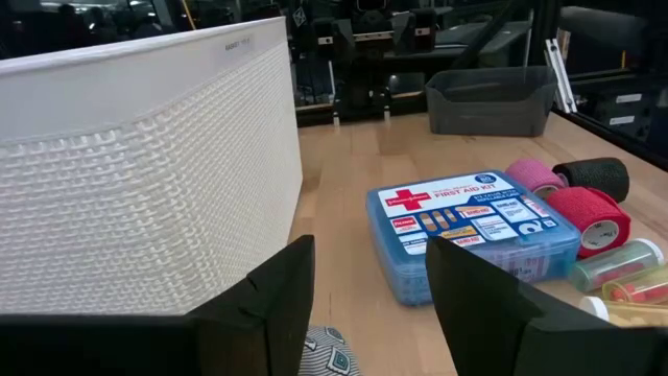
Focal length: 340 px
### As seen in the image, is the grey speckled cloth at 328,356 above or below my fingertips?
The grey speckled cloth at 328,356 appears below the fingertips in the image.

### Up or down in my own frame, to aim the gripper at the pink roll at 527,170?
In the tool frame, the vertical direction toward the pink roll at 527,170 is down.

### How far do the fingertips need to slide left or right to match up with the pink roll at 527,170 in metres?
Approximately 0.201 meters to the right.

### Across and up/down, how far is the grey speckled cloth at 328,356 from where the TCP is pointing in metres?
Shift it 0.015 meters to the left and 0.095 meters down.

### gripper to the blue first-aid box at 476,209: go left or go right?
My answer: right.

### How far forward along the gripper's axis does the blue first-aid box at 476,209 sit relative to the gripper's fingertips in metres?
0.201 meters in the pointing direction.

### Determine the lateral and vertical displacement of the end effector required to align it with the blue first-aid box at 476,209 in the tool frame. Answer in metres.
The alignment correction needed for the blue first-aid box at 476,209 in the end effector's frame is 0.122 meters to the right and 0.070 meters down.

